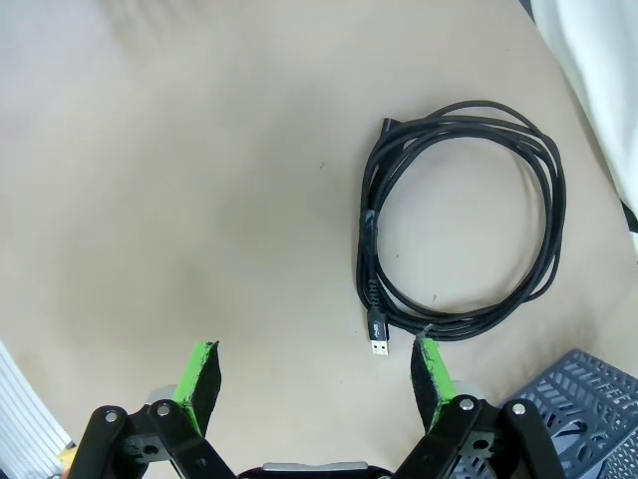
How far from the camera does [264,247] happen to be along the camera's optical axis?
0.254m

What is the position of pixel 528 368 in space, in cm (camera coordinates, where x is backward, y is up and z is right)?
(-27.3, -10.8, 18.8)

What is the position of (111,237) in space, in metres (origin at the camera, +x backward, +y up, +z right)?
(-0.252, 0.009, -0.164)

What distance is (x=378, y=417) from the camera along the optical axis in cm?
27.7

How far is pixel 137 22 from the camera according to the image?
0.738 ft

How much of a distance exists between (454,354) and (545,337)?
0.092 metres

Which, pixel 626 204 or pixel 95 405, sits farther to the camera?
pixel 95 405

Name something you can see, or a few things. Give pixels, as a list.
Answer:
- cable (368, 233)

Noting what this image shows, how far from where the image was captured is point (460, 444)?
0.076 metres

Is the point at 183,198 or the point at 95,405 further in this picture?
the point at 95,405

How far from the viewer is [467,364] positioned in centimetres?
27.1

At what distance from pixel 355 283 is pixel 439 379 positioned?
0.157 meters

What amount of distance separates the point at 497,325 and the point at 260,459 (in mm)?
236

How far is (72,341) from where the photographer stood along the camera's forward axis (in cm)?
26.6

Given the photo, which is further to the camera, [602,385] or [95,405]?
[95,405]

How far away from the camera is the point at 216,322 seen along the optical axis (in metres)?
0.263

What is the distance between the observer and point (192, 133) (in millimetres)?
241

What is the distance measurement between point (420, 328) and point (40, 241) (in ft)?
1.074
